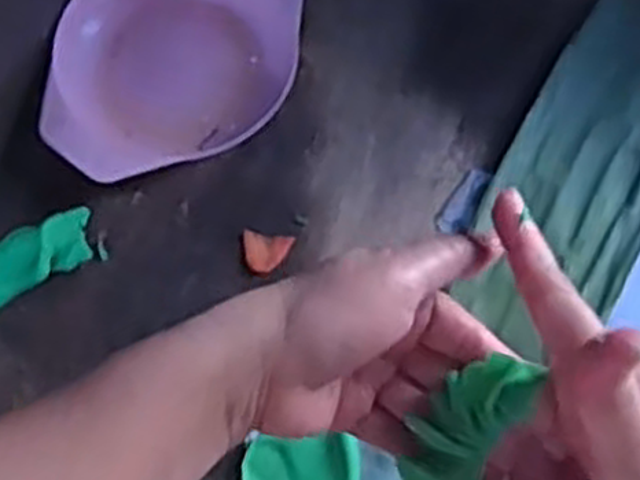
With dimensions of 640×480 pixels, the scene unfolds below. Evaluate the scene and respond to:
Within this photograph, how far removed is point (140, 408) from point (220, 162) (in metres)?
0.30

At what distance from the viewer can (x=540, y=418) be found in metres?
0.39

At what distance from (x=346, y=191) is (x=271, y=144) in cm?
5.6

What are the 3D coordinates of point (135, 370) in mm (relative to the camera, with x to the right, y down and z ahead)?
(-65, 46, 362)

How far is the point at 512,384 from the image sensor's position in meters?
0.39

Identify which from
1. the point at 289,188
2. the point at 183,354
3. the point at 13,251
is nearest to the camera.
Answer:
the point at 183,354

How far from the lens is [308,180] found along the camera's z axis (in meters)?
0.64

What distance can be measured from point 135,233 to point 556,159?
258 millimetres

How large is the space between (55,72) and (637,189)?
1.171ft

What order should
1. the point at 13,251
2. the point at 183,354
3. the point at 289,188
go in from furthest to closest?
the point at 289,188
the point at 13,251
the point at 183,354

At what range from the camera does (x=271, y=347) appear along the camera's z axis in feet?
1.19

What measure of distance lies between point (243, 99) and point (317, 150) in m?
0.06

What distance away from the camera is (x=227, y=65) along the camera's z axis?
634 mm

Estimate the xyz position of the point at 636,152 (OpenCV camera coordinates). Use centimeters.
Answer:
(19.0, -5.3, 65.1)

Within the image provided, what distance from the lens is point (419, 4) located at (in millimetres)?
690

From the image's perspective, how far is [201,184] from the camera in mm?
635

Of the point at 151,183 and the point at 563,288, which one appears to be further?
the point at 151,183

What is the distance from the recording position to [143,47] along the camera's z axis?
0.63 m

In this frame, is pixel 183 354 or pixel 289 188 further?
pixel 289 188

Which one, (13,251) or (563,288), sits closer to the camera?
(563,288)

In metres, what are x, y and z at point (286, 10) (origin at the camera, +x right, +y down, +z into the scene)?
(-0.021, -0.142, 0.643)

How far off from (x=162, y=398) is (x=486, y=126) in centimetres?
35.5

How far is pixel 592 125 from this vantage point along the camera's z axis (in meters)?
0.66
